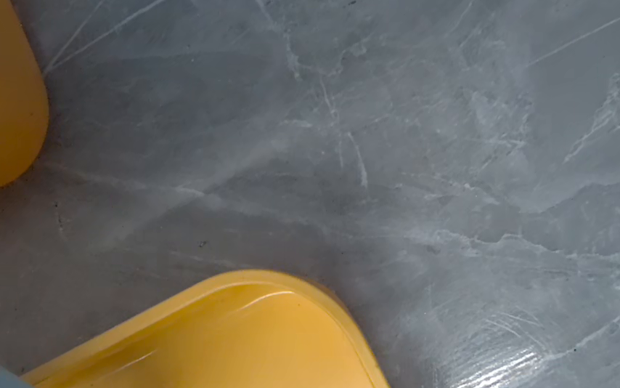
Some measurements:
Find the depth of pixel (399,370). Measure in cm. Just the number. 24.7
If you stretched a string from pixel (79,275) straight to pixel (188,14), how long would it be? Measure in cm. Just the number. 13.9
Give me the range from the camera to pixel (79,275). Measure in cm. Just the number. 27.7
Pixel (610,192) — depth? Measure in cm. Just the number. 23.1
